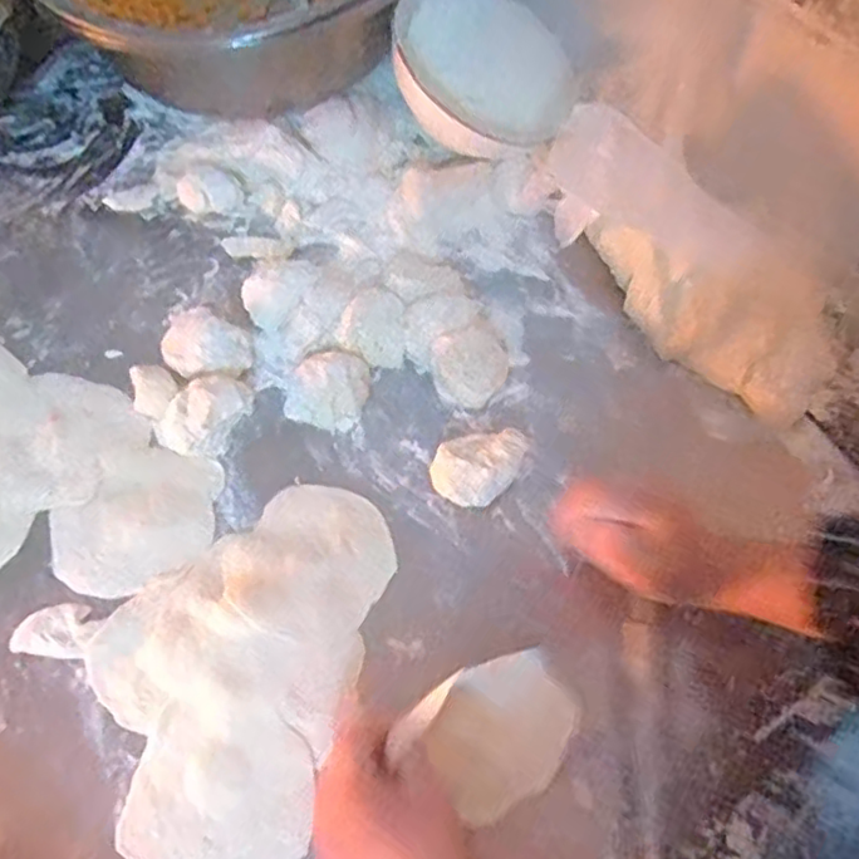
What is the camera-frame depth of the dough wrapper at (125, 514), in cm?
50.2
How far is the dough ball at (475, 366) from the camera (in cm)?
55.9
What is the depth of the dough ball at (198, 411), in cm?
52.7
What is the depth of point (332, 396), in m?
0.529
